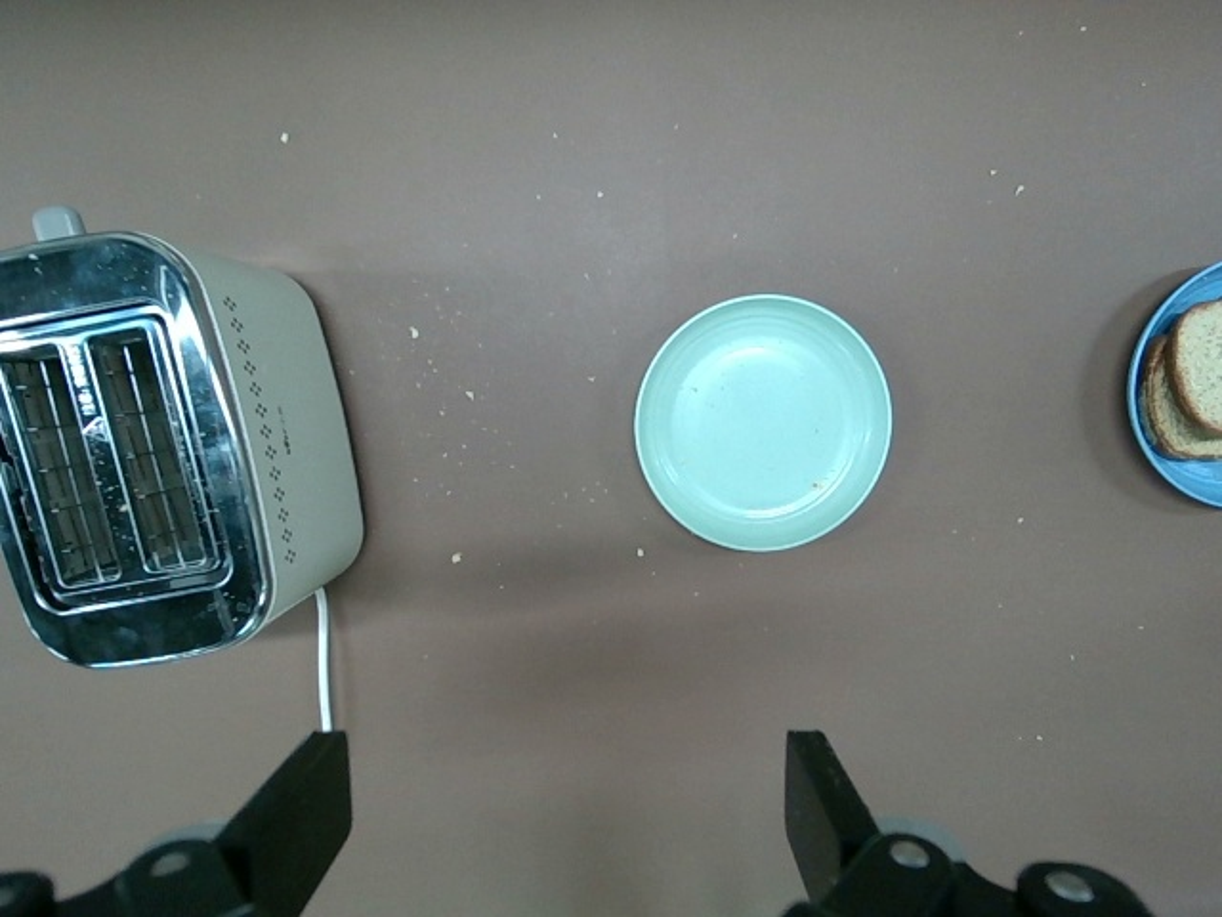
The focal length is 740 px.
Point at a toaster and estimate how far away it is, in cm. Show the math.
Location: (180, 476)
Edges: (181, 249), (181, 656)
Apparent span = 656 - 249 = 407 px
True span ~ 23.5 cm
Distance from the camera = focal length * true span / apparent span = 740 * 23.5 / 407 = 42.7 cm
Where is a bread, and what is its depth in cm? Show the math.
Location: (1194, 344)
Edges: (1193, 308), (1193, 421)
Apparent span = 421 - 308 = 113 px
True span ~ 8.2 cm
Distance from the camera = focal length * true span / apparent span = 740 * 8.2 / 113 = 53.7 cm
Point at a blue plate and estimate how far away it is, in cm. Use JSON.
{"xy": [1194, 476], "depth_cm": 58.2}
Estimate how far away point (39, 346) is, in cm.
40.8
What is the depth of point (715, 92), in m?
0.56
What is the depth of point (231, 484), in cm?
42.0
